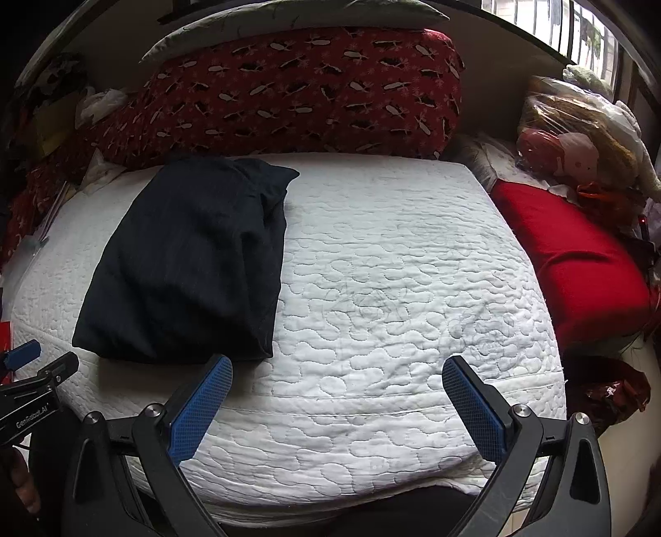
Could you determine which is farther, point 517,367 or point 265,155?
point 265,155

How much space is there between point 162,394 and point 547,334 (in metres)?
0.428

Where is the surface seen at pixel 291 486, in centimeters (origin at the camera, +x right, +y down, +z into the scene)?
(-3.5, 16.3, 15.4)

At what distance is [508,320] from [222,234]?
301mm

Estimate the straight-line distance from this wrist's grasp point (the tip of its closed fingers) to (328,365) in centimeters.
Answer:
9.1

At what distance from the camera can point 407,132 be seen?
43.0cm

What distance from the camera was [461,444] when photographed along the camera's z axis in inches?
6.54

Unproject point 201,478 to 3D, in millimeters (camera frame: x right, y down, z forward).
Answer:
(-116, 170, 149)

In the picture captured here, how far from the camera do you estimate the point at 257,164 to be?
29.9cm

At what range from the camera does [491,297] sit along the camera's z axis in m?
0.252

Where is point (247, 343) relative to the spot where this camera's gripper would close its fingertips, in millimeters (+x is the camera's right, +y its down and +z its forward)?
(-62, 5, 38)

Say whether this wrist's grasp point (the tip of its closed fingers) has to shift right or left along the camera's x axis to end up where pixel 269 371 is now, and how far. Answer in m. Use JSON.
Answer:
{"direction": "left", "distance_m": 0.058}

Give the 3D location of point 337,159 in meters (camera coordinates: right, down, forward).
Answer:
(0.005, -0.234, 0.438)

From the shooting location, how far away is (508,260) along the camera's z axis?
0.950ft

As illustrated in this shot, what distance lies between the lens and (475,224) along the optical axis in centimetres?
32.7

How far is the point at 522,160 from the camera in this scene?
0.512 m

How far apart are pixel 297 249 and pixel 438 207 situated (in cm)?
22.0

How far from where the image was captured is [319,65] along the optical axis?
12.96 inches

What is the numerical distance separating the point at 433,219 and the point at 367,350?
21.5 cm

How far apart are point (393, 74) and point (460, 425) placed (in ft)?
1.755

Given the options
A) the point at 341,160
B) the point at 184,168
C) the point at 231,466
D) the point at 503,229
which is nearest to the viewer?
the point at 231,466

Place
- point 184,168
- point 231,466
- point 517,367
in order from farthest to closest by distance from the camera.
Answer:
point 184,168 > point 517,367 > point 231,466

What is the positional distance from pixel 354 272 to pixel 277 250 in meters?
0.087

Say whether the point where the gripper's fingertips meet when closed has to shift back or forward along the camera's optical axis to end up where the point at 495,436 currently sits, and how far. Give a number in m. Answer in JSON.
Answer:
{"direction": "back", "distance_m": 0.072}

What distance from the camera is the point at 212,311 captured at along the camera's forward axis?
0.541ft

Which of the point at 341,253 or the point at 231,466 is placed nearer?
the point at 231,466

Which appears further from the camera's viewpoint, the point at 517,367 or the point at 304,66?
the point at 304,66
